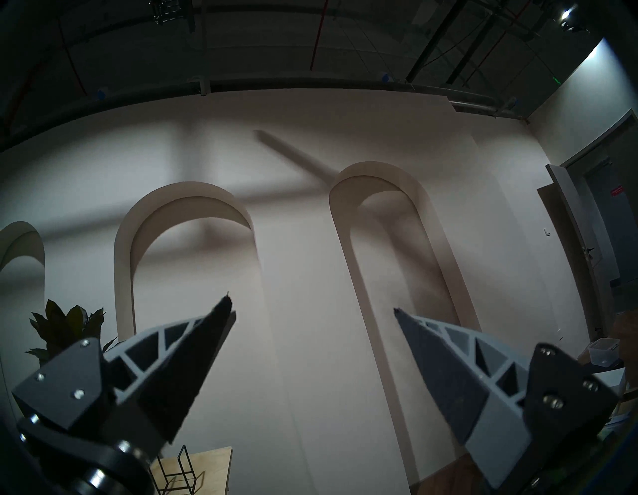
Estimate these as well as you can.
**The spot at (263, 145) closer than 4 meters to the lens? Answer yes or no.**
Yes

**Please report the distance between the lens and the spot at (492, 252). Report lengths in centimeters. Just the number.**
170.4

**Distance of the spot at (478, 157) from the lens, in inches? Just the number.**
81.0

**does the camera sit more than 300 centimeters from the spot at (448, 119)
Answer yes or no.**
No

